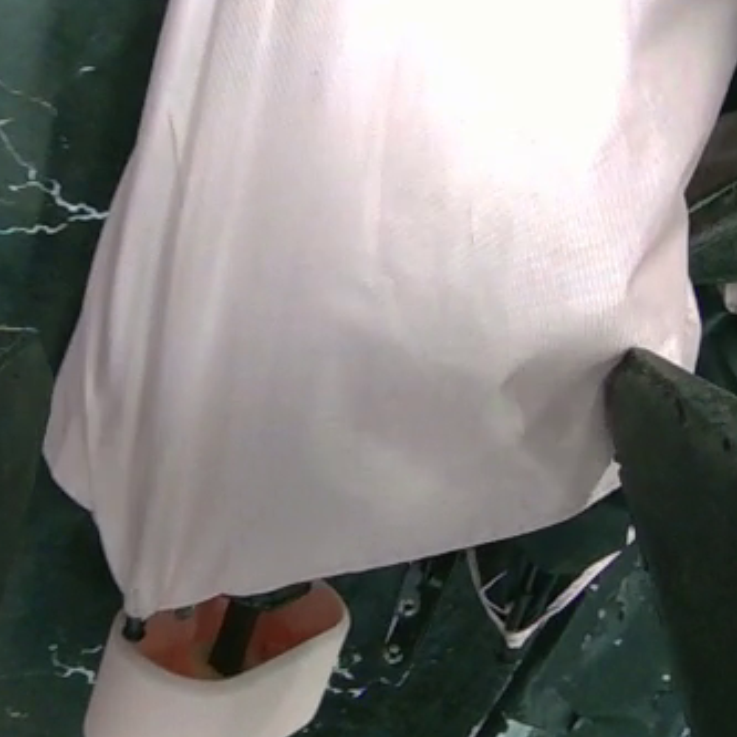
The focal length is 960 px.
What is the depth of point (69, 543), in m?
0.188
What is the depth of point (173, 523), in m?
0.142
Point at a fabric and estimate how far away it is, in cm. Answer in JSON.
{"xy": [390, 262], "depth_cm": 12.9}
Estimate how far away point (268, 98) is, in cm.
12.5
